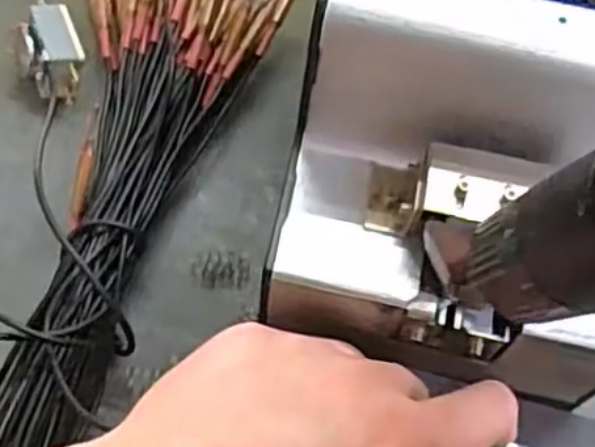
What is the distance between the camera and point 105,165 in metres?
0.35

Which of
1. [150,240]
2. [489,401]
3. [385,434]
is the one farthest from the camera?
[150,240]

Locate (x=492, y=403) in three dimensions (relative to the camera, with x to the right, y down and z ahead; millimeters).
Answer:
(61, 56, 262)

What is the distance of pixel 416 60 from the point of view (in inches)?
9.90

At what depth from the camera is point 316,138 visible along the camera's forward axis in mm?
291

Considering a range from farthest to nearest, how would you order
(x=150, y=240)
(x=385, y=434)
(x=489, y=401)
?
(x=150, y=240)
(x=489, y=401)
(x=385, y=434)

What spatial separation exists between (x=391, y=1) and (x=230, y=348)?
0.12m

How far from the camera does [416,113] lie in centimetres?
27.5

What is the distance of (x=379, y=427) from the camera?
238mm

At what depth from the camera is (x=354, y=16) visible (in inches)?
9.37

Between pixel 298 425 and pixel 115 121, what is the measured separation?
0.19 meters

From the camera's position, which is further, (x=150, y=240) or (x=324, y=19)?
(x=150, y=240)

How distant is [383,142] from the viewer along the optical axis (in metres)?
0.29

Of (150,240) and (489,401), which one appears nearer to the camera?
(489,401)

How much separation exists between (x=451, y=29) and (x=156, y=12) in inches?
6.98

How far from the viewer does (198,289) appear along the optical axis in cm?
34.9

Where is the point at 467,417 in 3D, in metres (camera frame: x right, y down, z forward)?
(0.052, 0.059, 0.254)

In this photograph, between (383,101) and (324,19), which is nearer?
(324,19)

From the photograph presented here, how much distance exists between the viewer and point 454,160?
264 mm

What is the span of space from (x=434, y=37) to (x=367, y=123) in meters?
0.05

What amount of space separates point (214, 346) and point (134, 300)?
9.4 cm

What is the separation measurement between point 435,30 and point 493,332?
10.4 centimetres

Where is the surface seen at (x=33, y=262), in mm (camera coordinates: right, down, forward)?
(-118, 18, 358)
